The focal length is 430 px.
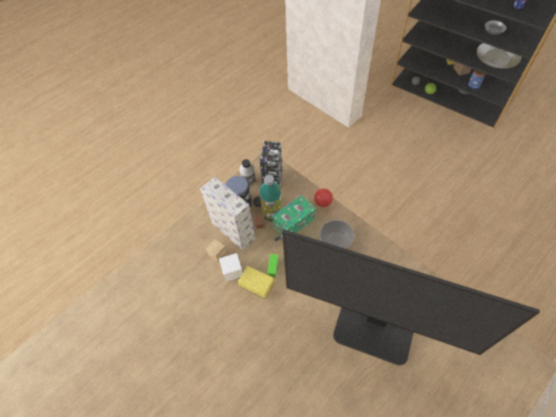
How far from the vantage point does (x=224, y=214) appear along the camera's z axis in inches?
51.73

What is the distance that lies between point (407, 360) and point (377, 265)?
1.414ft

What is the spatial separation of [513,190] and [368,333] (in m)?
1.814

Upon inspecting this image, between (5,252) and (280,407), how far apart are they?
2.101 m

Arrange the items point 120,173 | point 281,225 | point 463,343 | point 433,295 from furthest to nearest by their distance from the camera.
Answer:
point 120,173
point 281,225
point 463,343
point 433,295

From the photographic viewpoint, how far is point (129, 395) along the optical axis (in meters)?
1.212

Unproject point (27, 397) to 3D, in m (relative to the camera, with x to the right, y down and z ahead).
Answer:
(-0.710, 0.535, 1.221)

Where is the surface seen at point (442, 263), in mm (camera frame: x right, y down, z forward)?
(899, 301, 2354)

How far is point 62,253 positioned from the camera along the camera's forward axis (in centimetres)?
249.5

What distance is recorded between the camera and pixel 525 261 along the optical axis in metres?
2.339

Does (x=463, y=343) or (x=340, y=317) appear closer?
(x=463, y=343)

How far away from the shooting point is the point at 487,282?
89.94 inches

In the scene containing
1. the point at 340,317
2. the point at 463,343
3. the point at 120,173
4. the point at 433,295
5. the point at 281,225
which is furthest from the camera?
the point at 120,173

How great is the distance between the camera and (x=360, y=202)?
8.494ft

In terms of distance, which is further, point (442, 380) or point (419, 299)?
point (442, 380)

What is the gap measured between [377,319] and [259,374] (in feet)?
1.215

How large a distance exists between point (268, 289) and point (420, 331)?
1.498 feet

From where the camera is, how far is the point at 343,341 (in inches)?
49.43

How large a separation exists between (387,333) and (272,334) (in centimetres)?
33.7

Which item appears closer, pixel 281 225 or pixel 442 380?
pixel 442 380

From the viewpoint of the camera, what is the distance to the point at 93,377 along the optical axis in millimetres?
1243

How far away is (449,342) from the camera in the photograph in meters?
1.159

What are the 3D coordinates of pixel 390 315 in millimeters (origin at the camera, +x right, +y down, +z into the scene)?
(302, 288, 1158)
